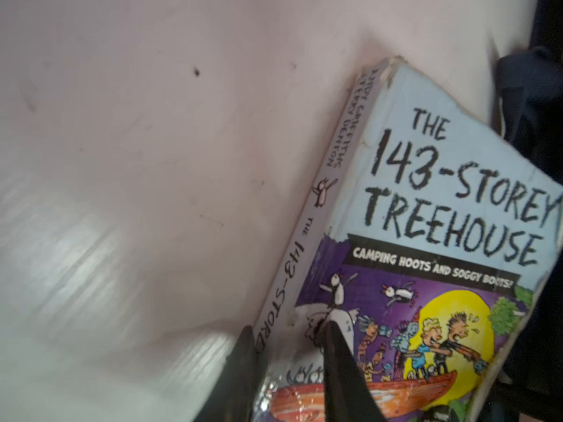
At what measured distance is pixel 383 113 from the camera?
83mm

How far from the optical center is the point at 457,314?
4.52 inches

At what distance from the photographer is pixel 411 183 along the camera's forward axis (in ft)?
0.298

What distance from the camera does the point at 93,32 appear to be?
6.4cm

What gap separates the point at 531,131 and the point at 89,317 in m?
0.237

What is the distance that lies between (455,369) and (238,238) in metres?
0.127

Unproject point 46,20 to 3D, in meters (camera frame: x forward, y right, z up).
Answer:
(0.060, -0.061, 0.046)

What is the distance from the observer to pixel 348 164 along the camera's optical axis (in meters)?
0.084

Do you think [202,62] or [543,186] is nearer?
[202,62]

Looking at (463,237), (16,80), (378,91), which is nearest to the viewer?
(16,80)

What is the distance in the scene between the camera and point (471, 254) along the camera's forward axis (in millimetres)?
110

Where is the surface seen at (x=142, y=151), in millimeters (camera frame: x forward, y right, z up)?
(73, -44, 17)

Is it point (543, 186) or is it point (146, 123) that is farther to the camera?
point (543, 186)

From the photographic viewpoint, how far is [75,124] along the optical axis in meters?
0.066

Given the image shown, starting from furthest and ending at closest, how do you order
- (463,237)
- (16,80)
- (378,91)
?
1. (463,237)
2. (378,91)
3. (16,80)

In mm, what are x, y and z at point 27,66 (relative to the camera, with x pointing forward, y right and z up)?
(60, -66, 35)

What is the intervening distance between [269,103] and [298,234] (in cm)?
4.9

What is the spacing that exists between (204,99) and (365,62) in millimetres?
69

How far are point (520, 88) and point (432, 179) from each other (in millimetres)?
95

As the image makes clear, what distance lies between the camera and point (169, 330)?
0.089 m

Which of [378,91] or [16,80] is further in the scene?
[378,91]

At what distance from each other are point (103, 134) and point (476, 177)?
139 millimetres

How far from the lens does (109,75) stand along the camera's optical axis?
67 millimetres
